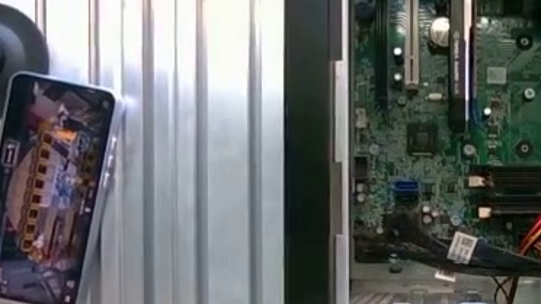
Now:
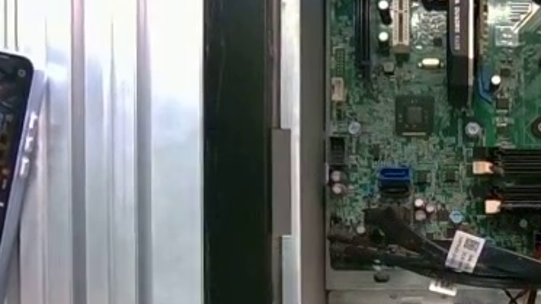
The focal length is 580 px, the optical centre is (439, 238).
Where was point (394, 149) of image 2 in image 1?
[406, 165]
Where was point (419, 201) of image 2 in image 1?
[426, 208]
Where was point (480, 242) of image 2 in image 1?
[474, 240]
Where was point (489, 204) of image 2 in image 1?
[481, 210]
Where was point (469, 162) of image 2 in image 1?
[465, 176]
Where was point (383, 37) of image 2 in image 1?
[397, 77]
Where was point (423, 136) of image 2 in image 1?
[429, 155]
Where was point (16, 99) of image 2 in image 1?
[101, 125]
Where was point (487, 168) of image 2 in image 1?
[480, 181]
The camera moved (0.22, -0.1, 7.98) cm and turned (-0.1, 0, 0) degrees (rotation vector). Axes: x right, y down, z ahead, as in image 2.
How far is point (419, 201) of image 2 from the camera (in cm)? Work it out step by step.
In image 1: (426, 208)
Lens distortion: small
With the camera's turn undone = (426, 208) rotated by (0.1, 0, 0) degrees = (426, 207)
Parallax in x = 426 − 419 = 7 px, too small to triangulate
Depth by eye ≈ 31.7 cm
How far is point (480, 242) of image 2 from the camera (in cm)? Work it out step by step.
In image 1: (474, 240)
Lens distortion: small
With the camera's turn undone = (474, 240) rotated by (0.1, 0, 0) degrees = (474, 239)
Parallax in x = 474 − 480 = -6 px, too small to triangulate
Depth by eye ≈ 24.8 cm
